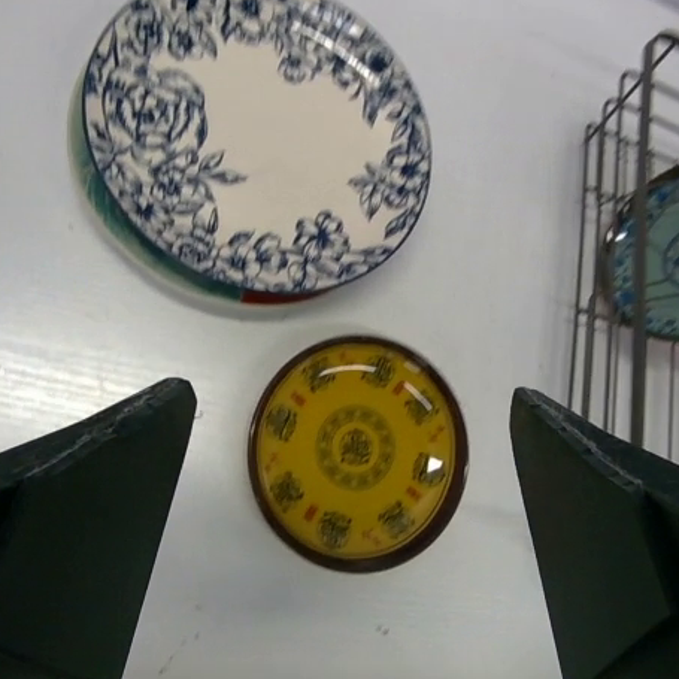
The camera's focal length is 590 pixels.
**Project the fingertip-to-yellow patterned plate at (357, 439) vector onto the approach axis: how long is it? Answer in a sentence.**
The forward offset of the yellow patterned plate at (357, 439) from the gripper's fingertips along the gripper's axis is 10.9 cm.

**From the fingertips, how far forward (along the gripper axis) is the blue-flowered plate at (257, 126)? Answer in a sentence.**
The blue-flowered plate at (257, 126) lies ahead of the gripper tips, along the gripper axis, by 25.7 cm.

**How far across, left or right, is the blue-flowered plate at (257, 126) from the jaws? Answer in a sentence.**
Centering the tool tip on the blue-flowered plate at (257, 126) calls for a sideways translation of 6.9 cm to the left.

